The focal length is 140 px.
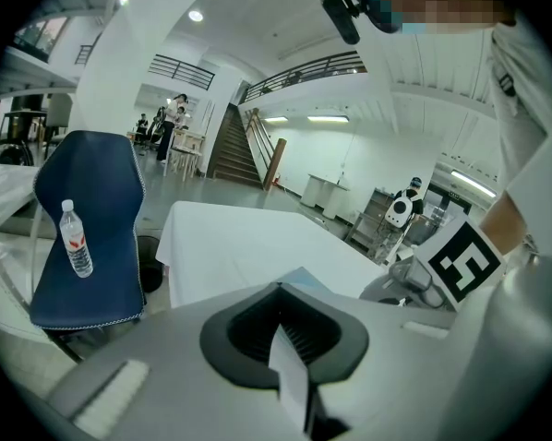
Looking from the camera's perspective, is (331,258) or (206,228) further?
(331,258)

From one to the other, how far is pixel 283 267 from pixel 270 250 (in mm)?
61

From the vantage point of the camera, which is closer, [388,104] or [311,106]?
[388,104]

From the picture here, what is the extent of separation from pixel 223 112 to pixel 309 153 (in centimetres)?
241.1

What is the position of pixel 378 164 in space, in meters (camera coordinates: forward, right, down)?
(2.424, 2.158, -1.166)

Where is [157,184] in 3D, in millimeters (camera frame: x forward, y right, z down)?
(1322, -1395, -404)

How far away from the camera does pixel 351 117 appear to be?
271.1 centimetres

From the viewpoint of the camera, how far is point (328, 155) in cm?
317.7

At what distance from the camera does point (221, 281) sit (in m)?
0.21

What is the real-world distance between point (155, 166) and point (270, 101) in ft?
11.35

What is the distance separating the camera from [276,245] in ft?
1.25

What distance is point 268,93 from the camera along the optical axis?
10.554ft

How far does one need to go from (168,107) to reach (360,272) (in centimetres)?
384.3

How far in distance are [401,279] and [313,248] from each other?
12.75 inches

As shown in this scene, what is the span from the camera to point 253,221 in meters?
0.46

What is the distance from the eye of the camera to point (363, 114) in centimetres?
239.2

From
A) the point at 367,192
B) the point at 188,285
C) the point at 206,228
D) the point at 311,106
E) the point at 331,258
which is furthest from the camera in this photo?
the point at 311,106

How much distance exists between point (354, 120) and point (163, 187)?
4.06 m

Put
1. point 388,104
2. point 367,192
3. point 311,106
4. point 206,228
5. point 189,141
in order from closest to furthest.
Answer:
point 206,228, point 388,104, point 189,141, point 367,192, point 311,106

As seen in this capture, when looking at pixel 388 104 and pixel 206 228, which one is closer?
pixel 206 228

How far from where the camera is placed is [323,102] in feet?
8.51

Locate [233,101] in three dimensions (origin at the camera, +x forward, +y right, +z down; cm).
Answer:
(454.7, -180.7, -495.8)

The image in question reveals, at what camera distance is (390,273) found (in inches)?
5.24
